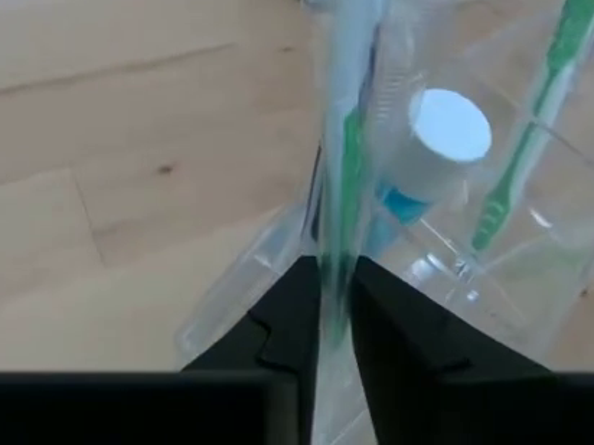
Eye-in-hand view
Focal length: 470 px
The blue white-capped tube — left of the gripper or not? No
Give me the in-plane correction for aiming the gripper at the handle. Right 0.1 cm; up 0.6 cm
How far does the TCP still need to travel forward to reach the level of the blue white-capped tube? 1.2 cm
